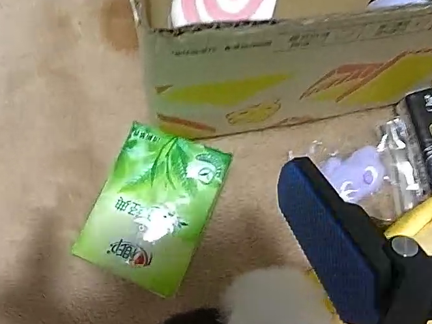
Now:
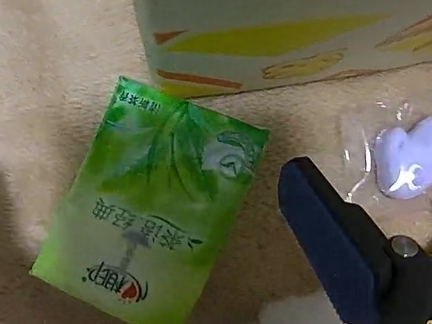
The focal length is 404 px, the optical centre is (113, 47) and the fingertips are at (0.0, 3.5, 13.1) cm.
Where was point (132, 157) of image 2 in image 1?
[141, 170]
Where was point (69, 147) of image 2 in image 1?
[96, 173]
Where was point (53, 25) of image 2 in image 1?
[85, 90]
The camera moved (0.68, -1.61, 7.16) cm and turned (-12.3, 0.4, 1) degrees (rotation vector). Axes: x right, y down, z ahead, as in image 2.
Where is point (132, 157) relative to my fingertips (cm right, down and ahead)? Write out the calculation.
Same point in image 1: (141, 170)
Lens distortion: small
With the camera's turn undone = (141, 170) rotated by (12.3, -0.4, -1) degrees = (138, 79)
Shift in y = 79 − 157 = -78 px
Pixels from centre = 79 − 47 = 32 px
Depth = (focal length × move down − pixels from centre × move ahead) / shift = (404 × (-1.61) − 32 × 7.16) / (-78) = (-650.44 − 229.12) / (-78) = -879.56 / (-78) = 11.3 cm
Right of the camera = (x − centre x) × depth / focal length = (132 − 113) × 11.3 / 404 = 0.5 cm
Down from the camera = (y − centre y) × depth / focal length = (157 − 47) × 11.3 / 404 = 3.1 cm
From the fingertips = (right, down, depth) − fingertips = (0.5, 3.1, 11.3) − (0.0, 3.5, 13.1) = (0.5, -0.4, -1.8) cm
Between the fingers? yes
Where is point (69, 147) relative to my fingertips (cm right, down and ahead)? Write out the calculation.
Same point in image 1: (96, 173)
Lens distortion: small
With the camera's turn undone = (96, 173) rotated by (12.3, -0.4, -1) degrees = (95, 83)
Shift in y = 83 − 147 = -64 px
Pixels from centre = 83 − 47 = 36 px
Depth = (focal length × move down − pixels from centre × move ahead) / shift = (404 × (-1.61) − 36 × 7.16) / (-64) = (-650.44 − 257.76) / (-64) = -908.2 / (-64) = 14.2 cm
Right of the camera = (x − centre x) × depth / focal length = (69 − 113) × 14.2 / 404 = -1.5 cm
Down from the camera = (y − centre y) × depth / focal length = (147 − 47) × 14.2 / 404 = 3.5 cm
From the fingertips = (right, down, depth) − fingertips = (-1.5, 3.5, 14.2) − (0.0, 3.5, 13.1) = (-1.5, 0.0, 1.1) cm
Between the fingers? maybe
